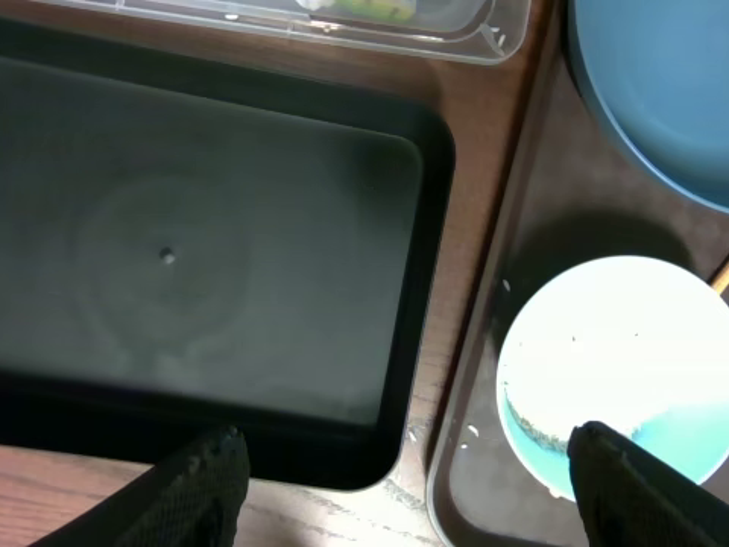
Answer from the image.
Operator: Let me know the depth of point column 542, row 345. Give it in mm. Just the number.
Robot: 261
Operator: How far away from the viewer does point column 521, row 137 sit, in mm? Just the number.
Robot: 261
Operator: Point column 9, row 47: less than 150 millimetres from camera?
Robot: No
